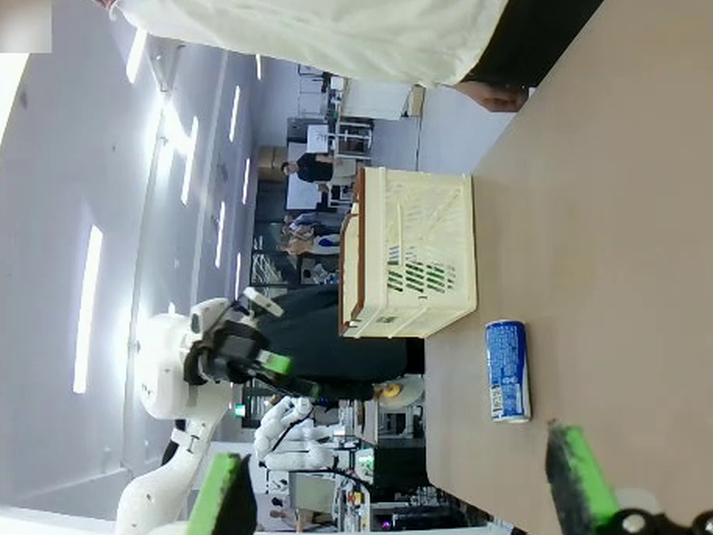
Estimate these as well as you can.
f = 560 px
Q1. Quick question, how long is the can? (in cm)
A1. roughly 13.5 centimetres

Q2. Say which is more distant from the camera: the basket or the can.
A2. the basket

